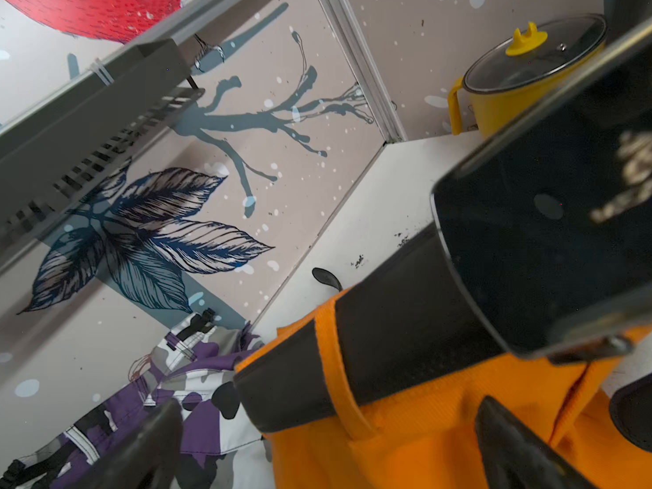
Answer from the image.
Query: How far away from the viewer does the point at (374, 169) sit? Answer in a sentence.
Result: The distance from the camera to the point at (374, 169) comes out to 27.7 inches.
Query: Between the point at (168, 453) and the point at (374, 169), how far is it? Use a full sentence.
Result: The direct distance between the point at (374, 169) and the point at (168, 453) works out to 26.5 inches.
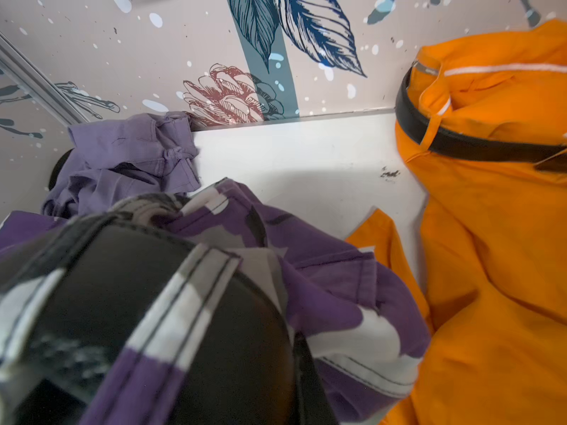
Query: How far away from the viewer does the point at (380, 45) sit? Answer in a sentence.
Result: The distance from the camera to the point at (380, 45) comes out to 16.2 inches.
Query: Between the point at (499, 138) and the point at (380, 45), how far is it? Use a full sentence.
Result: The direct distance between the point at (380, 45) and the point at (499, 138) works out to 9.9 inches.
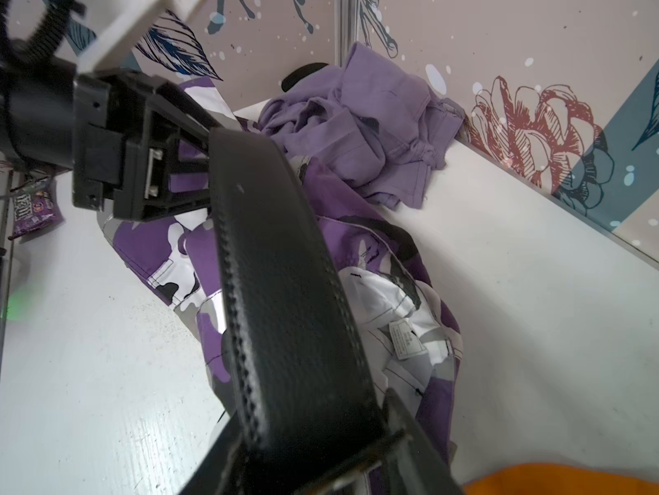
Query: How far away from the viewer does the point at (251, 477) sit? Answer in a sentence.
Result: The distance from the camera to the point at (251, 477) comes out to 2.6 inches.
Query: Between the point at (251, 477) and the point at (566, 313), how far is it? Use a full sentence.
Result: The direct distance between the point at (566, 313) and the point at (251, 477) works out to 15.2 inches.
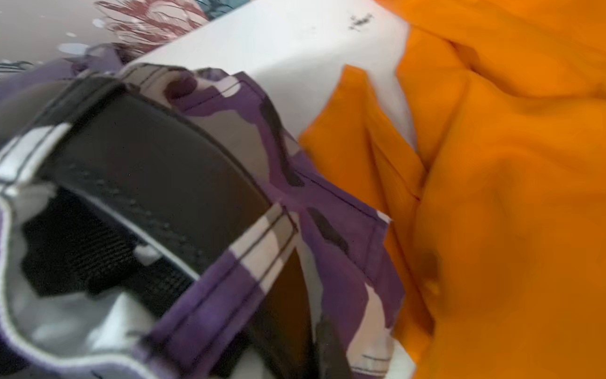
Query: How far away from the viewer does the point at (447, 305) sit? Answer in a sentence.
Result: The distance from the camera to the point at (447, 305) comes out to 6.8 inches.
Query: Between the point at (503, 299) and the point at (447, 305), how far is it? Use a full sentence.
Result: The direct distance between the point at (447, 305) and the point at (503, 299) works out to 1.0 inches.
